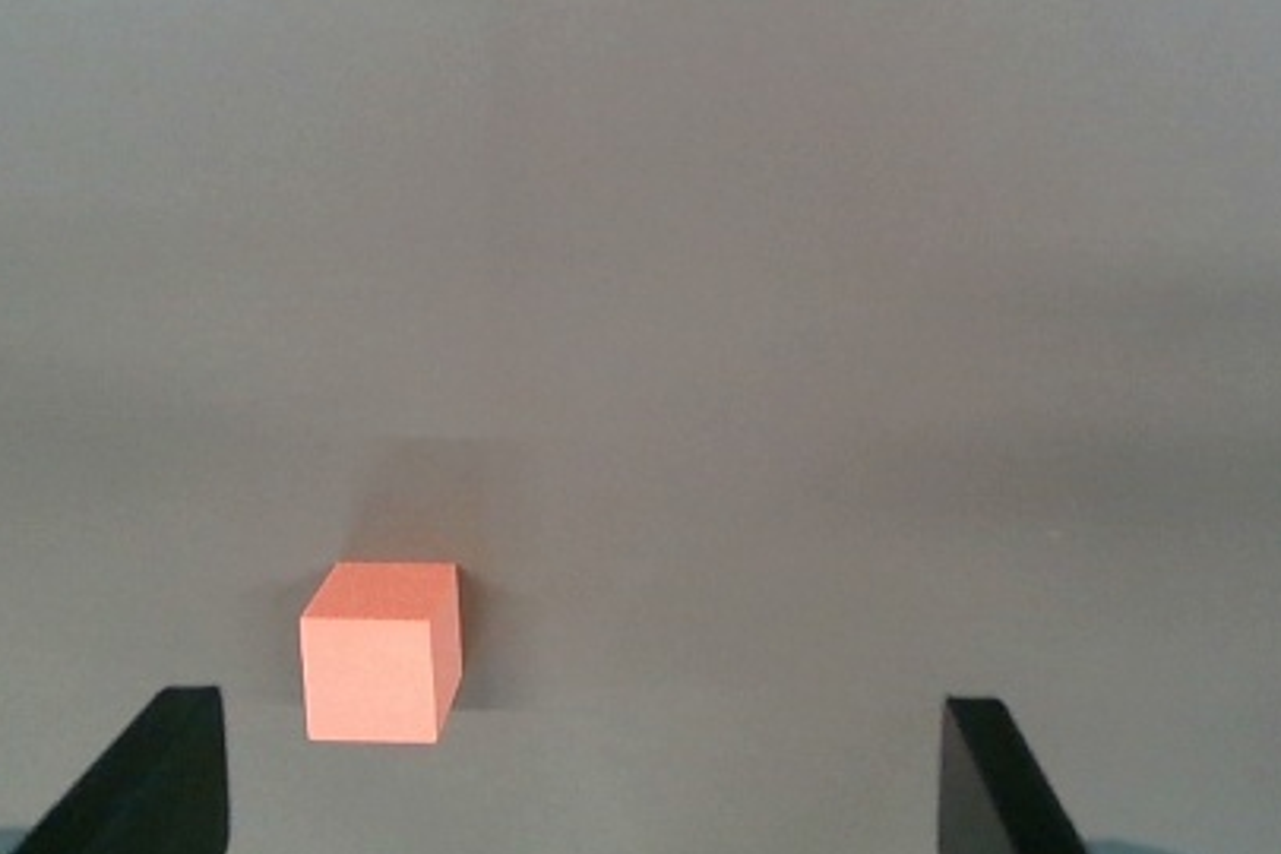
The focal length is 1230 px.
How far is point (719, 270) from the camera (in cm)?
56.9
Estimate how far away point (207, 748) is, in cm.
14.6
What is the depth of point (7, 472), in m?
0.60
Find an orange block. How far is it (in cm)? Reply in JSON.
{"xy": [384, 631], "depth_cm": 55.3}
